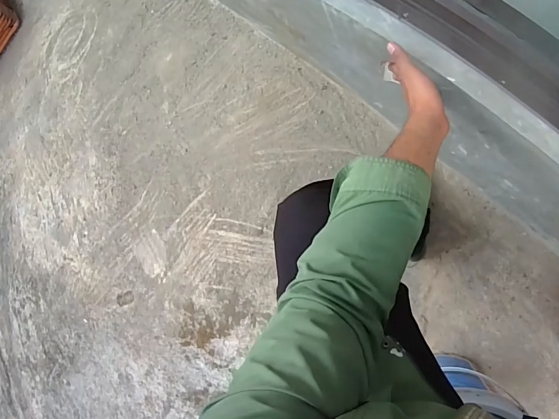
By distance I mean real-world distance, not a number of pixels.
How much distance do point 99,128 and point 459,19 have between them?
118.3 cm

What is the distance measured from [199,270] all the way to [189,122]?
16.62 inches

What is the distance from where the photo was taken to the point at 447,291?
0.85 metres

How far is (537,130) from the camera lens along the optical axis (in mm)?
428

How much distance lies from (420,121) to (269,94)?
2.246ft

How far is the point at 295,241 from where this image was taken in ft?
1.53

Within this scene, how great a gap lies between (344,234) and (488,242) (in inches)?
24.94

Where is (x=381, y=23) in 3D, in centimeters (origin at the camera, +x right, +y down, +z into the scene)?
(13.6, -27.6, 51.8)

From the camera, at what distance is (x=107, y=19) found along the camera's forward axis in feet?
4.30

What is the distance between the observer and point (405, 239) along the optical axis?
392 millimetres

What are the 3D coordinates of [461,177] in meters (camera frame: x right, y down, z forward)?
(0.430, -0.079, 0.857)

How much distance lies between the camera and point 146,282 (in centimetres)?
109.7

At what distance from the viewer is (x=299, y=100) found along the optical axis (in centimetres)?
103.6

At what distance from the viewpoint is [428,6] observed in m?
0.44

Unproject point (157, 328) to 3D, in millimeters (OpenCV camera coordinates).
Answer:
(-375, 337, 1078)

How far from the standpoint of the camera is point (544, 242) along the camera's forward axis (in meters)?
0.77
